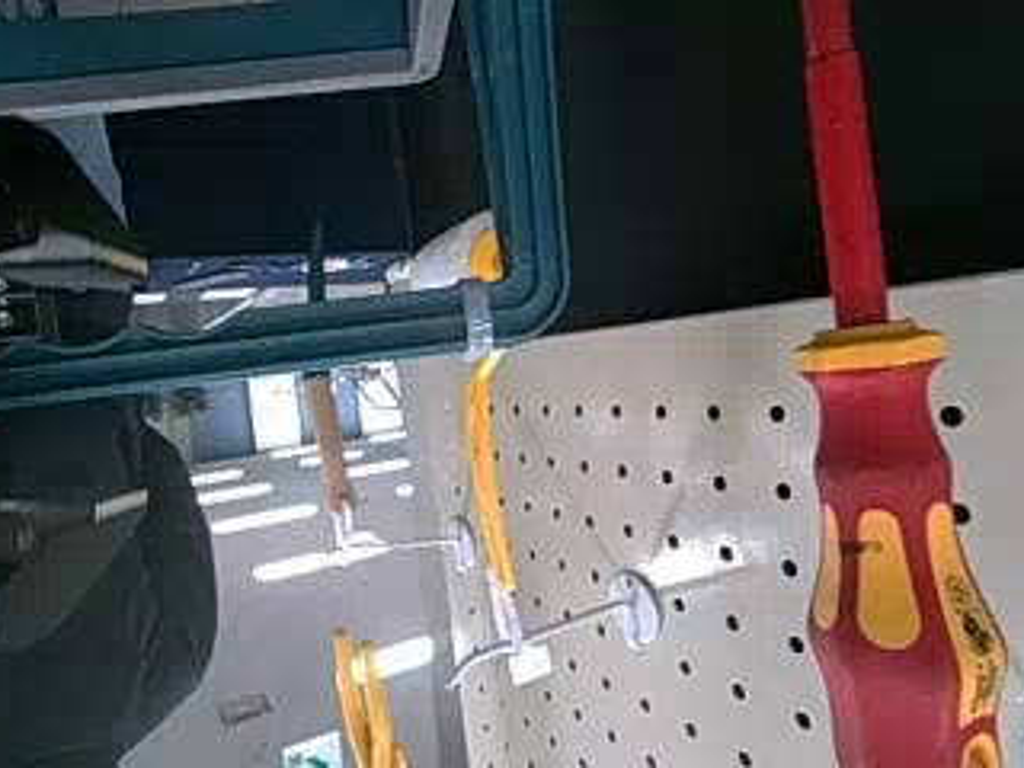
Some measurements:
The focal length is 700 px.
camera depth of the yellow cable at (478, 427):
29.0 cm
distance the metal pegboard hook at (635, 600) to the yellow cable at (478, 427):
12.0 cm
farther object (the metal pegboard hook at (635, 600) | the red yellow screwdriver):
The metal pegboard hook
